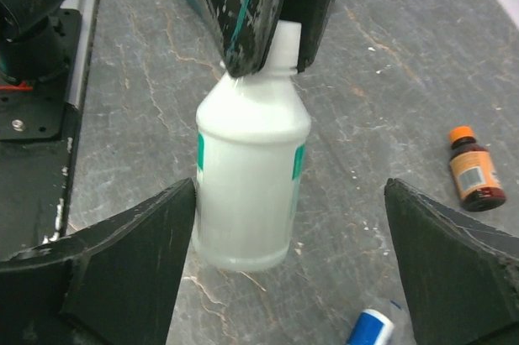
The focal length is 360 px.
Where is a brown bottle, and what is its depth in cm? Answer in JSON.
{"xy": [482, 196], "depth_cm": 39.2}
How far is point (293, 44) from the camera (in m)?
0.133
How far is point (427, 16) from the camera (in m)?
0.628
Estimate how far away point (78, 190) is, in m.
0.347
